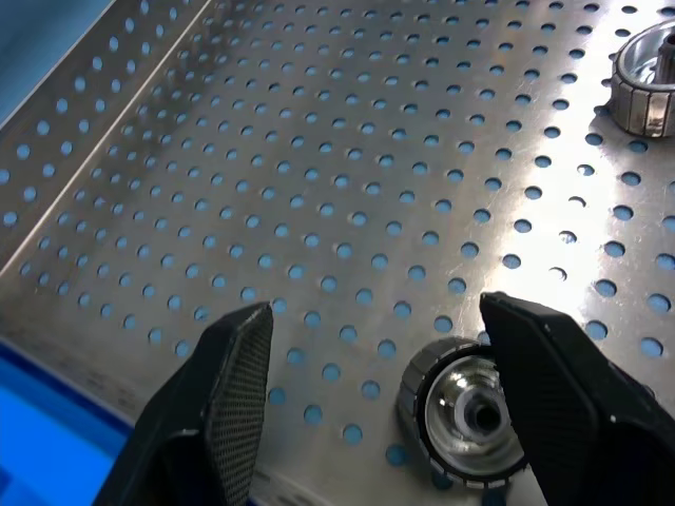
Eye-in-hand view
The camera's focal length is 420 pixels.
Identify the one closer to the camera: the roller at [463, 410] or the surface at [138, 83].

roller at [463, 410]

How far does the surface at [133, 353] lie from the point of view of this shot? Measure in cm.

17

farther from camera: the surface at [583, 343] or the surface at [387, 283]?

surface at [387, 283]

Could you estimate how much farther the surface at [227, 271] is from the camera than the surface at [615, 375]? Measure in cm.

11

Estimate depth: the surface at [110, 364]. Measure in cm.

17

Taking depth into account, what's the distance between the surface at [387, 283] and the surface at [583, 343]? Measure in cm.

9

